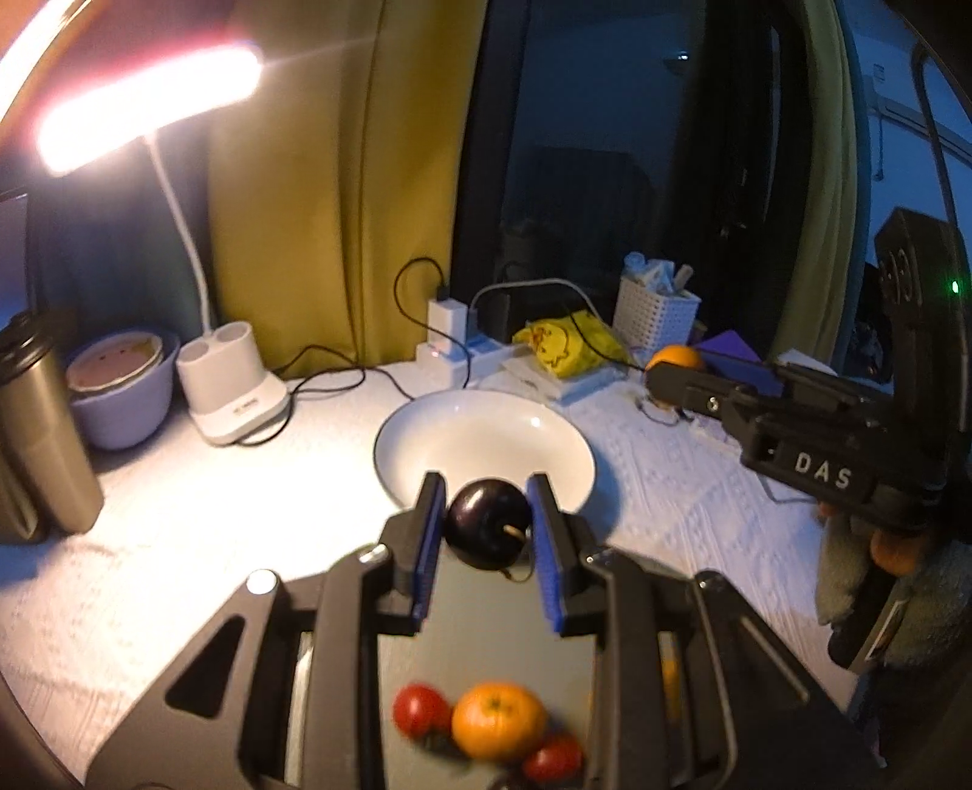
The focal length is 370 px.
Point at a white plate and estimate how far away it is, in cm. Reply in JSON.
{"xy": [462, 437], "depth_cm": 33.6}
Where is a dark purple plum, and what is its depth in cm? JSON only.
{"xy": [488, 522], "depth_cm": 10.2}
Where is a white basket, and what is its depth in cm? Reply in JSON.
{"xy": [653, 312], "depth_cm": 46.8}
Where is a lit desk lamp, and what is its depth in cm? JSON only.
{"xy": [234, 388], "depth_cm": 31.3}
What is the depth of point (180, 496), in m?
0.22
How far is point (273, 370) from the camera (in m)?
0.37
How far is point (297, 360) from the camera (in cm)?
39.7
